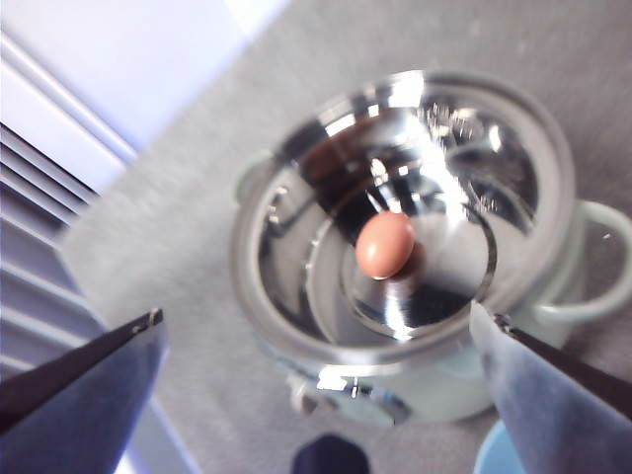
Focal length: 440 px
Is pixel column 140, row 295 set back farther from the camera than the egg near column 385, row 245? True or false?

true

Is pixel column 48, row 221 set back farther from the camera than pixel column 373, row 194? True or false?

true

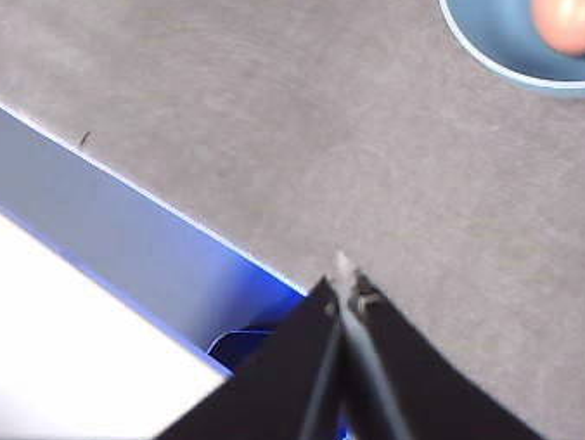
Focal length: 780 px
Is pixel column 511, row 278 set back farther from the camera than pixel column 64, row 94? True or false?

false

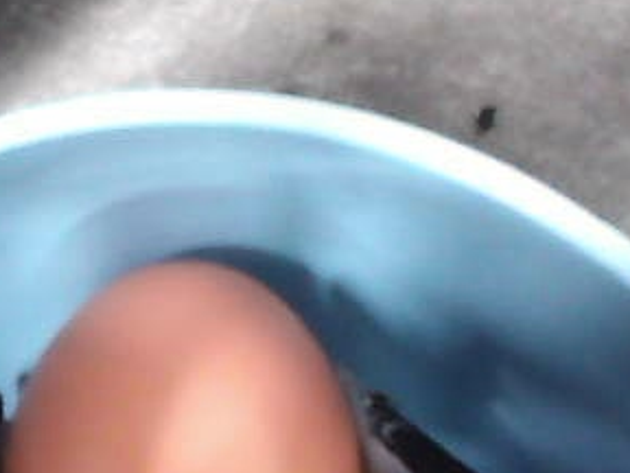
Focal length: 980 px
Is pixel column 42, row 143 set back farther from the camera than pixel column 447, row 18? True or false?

false

